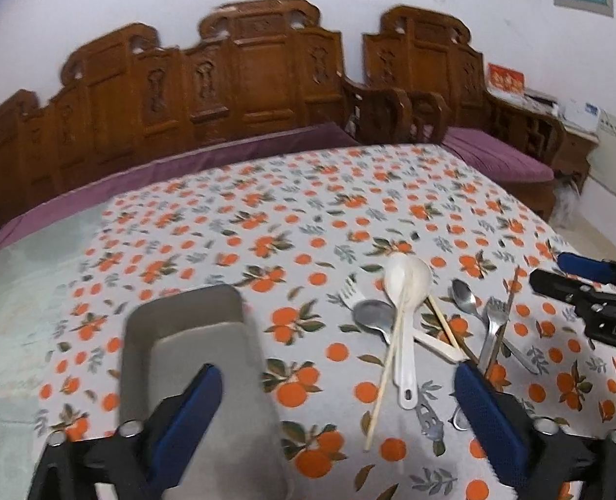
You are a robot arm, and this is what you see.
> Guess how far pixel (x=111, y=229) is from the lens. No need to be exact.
Depth: 0.49 m.
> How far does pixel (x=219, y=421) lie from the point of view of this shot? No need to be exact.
Pixel (x=219, y=421) sits about 0.22 m away.
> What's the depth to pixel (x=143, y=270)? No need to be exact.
About 0.39 m.
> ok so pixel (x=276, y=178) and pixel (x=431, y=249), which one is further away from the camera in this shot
The more distant is pixel (x=276, y=178).
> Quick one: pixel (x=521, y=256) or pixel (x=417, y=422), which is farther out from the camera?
Pixel (x=521, y=256) is the farther one.
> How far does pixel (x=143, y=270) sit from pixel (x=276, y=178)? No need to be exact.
About 0.31 m apart.
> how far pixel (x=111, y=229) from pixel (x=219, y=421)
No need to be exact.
Estimated: 0.45 m.
